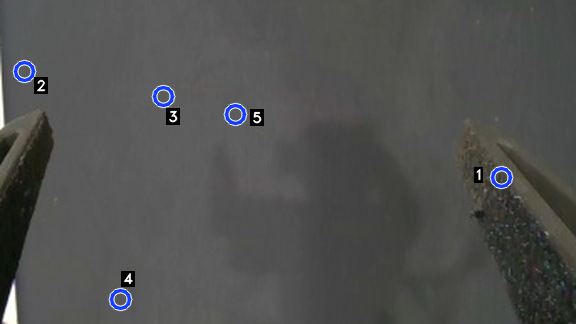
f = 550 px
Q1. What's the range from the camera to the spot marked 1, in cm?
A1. 11.3 centimetres

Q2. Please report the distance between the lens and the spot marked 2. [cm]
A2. 36.3 centimetres

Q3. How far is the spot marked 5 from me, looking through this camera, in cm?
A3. 35.6 centimetres

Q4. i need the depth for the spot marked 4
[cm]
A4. 37.4 centimetres

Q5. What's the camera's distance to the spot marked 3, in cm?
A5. 35.8 centimetres

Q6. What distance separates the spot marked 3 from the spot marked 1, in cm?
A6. 27.8 centimetres

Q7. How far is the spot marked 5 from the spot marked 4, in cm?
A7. 15.4 centimetres

